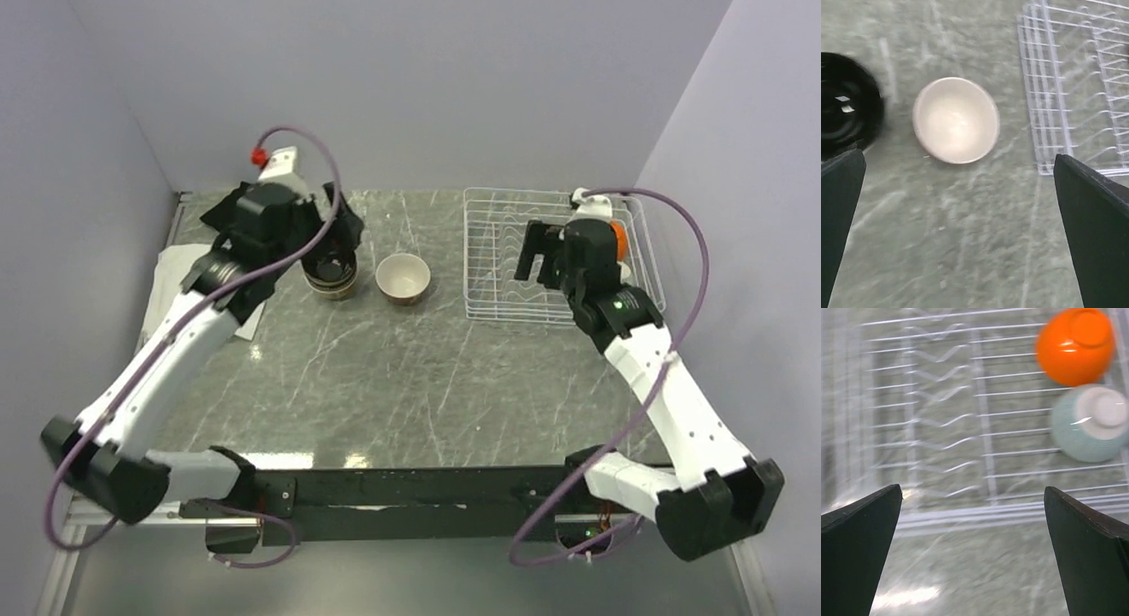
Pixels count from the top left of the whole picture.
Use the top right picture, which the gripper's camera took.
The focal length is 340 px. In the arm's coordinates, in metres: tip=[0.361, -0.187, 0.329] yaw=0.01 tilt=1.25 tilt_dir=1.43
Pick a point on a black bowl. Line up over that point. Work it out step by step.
Black bowl: at (828, 105)
Going straight down, the gripper lands at: (868, 207)
Error right in the picture ≈ -0.062 m
Error up in the picture ≈ 0.103 m
Picture right, in the arm's axes = (cos(yaw), sin(yaw)) = (cos(0.01), sin(0.01)) = (1.000, 0.010)
Picture up, in the arm's axes = (-sin(yaw), cos(yaw)) = (-0.010, 1.000)
Move = error right × picture right + error up × picture up = -0.062 × (1.000, 0.010) + 0.103 × (-0.010, 1.000) = (-0.063, 0.102) m
Target = tip + move = (0.361, -0.187) + (-0.063, 0.102) = (0.298, -0.085) m
Distance to move = √((-0.063)² + 0.102²) = 0.120 m
Lined up before moving (within 0.02 m)? 0.120 ≥ 0.02, so no
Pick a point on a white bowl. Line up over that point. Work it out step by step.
White bowl: at (957, 120)
Going straight down, the gripper lands at: (868, 207)
Error right in the picture ≈ 0.109 m
Error up in the picture ≈ 0.125 m
Picture right, in the arm's axes = (cos(yaw), sin(yaw)) = (cos(0.01), sin(0.01)) = (1.000, 0.010)
Picture up, in the arm's axes = (-sin(yaw), cos(yaw)) = (-0.010, 1.000)
Move = error right × picture right + error up × picture up = 0.109 × (1.000, 0.010) + 0.125 × (-0.010, 1.000) = (0.108, 0.126) m
Target = tip + move = (0.361, -0.187) + (0.108, 0.126) = (0.469, -0.061) m
Distance to move = √(0.108² + 0.126²) = 0.166 m
Lined up before moving (within 0.02 m)? 0.166 ≥ 0.02, so no
